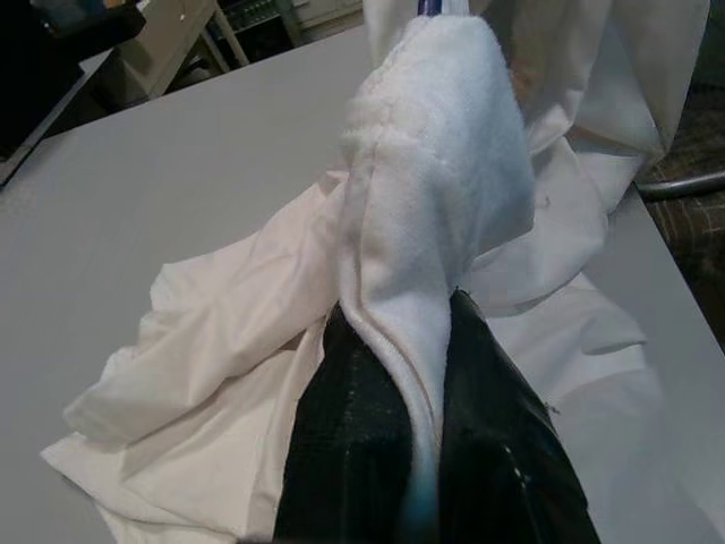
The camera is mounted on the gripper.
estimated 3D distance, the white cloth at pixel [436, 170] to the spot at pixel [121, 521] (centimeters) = 27
